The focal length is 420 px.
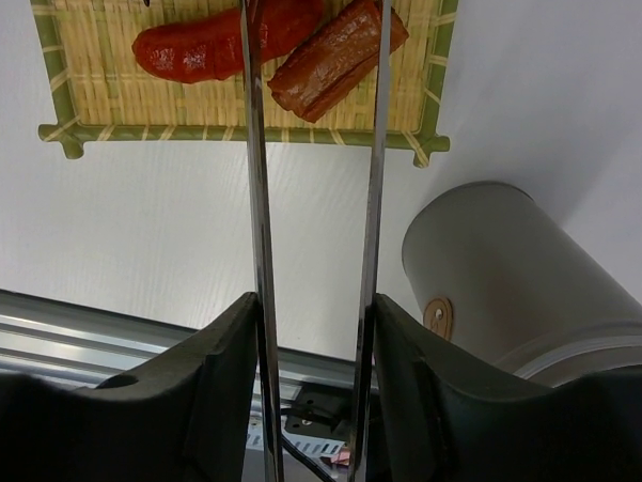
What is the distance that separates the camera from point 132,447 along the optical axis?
5.3cm

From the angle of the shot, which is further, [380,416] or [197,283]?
[380,416]

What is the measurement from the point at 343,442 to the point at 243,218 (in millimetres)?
279

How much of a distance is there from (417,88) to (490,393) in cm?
20.6

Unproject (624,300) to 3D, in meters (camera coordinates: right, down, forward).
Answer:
(0.138, 0.027, 0.188)

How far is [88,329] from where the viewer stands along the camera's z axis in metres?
0.33

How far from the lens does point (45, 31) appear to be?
206 mm

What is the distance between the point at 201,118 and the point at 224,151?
0.085 ft

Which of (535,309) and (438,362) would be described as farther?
(535,309)

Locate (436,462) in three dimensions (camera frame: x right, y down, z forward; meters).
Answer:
(0.019, 0.037, 0.069)

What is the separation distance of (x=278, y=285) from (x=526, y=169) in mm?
194

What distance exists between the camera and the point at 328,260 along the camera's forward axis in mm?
312

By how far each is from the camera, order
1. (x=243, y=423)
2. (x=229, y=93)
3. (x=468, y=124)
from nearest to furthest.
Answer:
(x=243, y=423) < (x=229, y=93) < (x=468, y=124)

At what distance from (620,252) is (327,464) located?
0.36m

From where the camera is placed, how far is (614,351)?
16.5cm

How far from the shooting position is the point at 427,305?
25.1 cm

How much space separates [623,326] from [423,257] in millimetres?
119

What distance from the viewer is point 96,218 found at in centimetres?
27.9

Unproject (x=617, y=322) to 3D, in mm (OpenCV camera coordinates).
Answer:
(124, 34, 173)

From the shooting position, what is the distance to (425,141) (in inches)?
9.36

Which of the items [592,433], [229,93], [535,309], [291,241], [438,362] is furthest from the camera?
[291,241]

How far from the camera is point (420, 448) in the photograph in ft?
0.26

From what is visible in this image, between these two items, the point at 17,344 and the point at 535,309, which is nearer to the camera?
the point at 535,309
